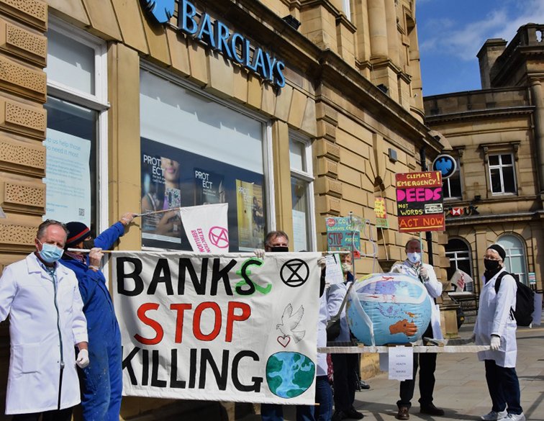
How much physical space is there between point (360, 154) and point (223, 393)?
30.2ft

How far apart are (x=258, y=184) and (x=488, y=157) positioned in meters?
27.9

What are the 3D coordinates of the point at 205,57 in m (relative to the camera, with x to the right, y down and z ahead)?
(-0.95, -2.20, 9.04)

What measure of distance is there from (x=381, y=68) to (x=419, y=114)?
408 centimetres

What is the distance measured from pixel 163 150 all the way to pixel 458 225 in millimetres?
29245

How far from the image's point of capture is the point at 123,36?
746cm

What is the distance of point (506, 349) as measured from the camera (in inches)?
275

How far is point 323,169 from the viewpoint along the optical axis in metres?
12.2

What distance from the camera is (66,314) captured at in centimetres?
468

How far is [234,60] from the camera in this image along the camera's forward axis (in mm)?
9641

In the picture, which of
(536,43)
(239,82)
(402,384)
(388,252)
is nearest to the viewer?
(402,384)

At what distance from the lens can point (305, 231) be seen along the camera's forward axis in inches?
476

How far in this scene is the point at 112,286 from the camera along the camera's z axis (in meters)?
6.16

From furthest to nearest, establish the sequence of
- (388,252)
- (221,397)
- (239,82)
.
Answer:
(388,252) → (239,82) → (221,397)

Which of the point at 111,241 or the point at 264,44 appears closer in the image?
the point at 111,241

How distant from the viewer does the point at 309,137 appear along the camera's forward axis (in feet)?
39.9

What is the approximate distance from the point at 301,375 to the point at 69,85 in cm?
401

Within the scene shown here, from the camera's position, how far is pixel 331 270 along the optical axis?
6430mm

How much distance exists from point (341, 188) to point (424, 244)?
324 inches

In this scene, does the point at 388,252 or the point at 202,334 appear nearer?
the point at 202,334

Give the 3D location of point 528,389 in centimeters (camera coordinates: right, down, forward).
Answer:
(383, 267, 941)

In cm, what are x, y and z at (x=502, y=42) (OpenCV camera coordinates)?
(1597, -1161, 4369)

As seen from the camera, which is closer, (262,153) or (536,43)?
(262,153)
